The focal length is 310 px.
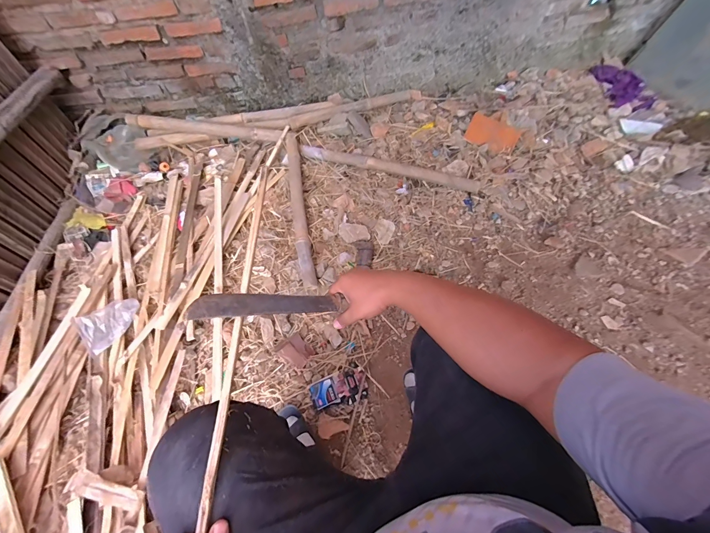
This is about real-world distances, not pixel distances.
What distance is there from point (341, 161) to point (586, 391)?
1.069 meters

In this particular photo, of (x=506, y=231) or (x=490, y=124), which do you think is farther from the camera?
(x=490, y=124)

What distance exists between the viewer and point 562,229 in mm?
1052

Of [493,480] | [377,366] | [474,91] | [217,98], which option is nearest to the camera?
[493,480]

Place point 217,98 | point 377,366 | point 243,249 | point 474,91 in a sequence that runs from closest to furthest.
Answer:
point 377,366
point 243,249
point 217,98
point 474,91

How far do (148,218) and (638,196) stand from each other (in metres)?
1.759

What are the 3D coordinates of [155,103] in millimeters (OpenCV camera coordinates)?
(-856, -698, 1331)

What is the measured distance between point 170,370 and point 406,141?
1.150 m

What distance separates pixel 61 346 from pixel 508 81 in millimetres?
2036

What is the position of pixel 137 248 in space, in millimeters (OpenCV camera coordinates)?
(-730, -61, 1039)

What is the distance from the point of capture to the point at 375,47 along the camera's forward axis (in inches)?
52.07

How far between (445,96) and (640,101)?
0.850 meters

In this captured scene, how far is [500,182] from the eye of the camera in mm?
1125

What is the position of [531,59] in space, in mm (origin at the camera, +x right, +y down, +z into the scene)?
(854, -999, 1500)

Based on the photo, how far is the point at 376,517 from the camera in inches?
15.11

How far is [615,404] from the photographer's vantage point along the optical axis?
270 mm

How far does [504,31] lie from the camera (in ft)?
4.564

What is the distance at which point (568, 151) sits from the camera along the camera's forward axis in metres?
1.228

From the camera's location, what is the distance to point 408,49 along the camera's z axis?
4.454ft

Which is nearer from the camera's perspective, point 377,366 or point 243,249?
point 377,366

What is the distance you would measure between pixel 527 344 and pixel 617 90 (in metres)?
1.749

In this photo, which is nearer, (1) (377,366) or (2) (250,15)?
(1) (377,366)

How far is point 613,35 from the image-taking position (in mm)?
1574
